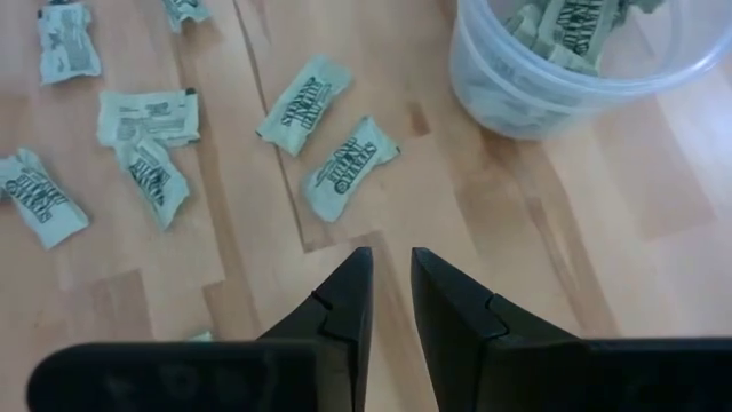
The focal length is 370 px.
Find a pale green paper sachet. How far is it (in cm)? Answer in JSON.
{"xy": [370, 149], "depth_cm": 20.3}
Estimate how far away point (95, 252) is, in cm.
20.1
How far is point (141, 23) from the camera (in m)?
0.228
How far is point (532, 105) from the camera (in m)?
0.157
